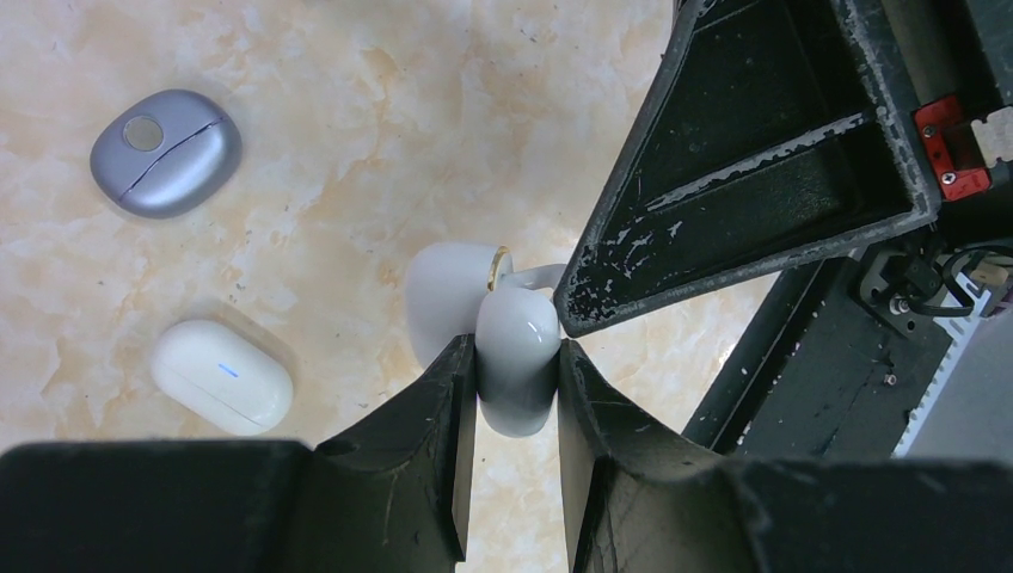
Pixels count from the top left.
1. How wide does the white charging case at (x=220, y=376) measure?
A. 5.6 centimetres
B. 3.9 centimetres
B
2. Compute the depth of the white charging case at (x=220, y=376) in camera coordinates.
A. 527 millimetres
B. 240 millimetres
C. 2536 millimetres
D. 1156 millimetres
B
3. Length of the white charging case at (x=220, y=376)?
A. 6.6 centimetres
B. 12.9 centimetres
A
